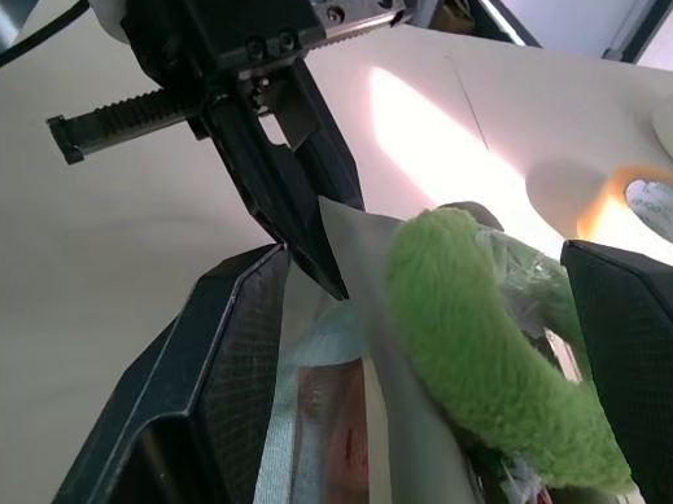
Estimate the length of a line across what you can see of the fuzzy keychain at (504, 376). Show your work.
True size: about 5.7 cm
Endpoints: (449, 206), (538, 479)
Size in pixels = sqrt((538 - 449)^2 + (479 - 206)^2) = 287 px
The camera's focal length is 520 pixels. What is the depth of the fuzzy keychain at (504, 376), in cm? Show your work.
Depth = focal length * true size / size in pixels = 520 * 5.7 / 287 = 10.3 cm
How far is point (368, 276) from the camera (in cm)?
12.2
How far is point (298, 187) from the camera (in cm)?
15.6
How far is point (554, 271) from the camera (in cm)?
11.6
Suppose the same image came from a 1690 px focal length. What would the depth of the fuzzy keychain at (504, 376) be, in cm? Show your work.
Depth = focal length * true size / size in pixels = 1690 * 5.7 / 287 = 33.6 cm
